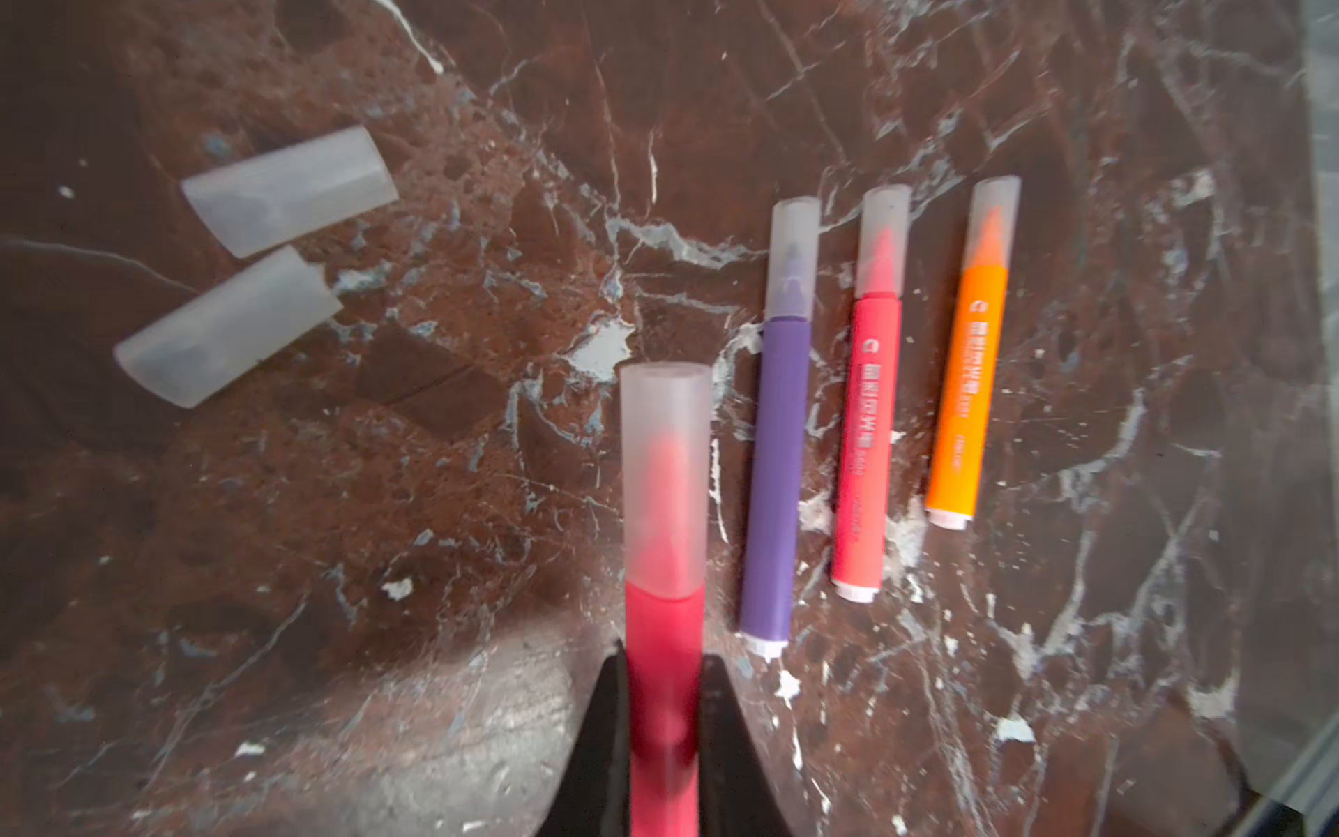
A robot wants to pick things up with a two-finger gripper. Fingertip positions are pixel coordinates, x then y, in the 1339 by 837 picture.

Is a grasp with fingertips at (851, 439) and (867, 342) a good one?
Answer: No

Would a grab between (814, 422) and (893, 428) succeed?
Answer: Yes

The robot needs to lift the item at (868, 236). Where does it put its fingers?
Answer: [[806, 378], [907, 399]]

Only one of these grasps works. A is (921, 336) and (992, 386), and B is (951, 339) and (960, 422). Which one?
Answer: A

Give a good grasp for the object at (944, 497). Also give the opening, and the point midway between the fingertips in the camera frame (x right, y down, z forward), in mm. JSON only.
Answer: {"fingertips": [[917, 311], [994, 400]], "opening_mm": 56, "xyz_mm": [119, -22, 192]}

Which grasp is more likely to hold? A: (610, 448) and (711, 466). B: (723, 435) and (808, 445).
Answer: B

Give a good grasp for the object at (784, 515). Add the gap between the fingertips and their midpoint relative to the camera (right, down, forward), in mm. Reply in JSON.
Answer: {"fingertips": [[723, 417], [810, 429]], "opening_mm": 35, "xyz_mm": [34, 2, 156]}

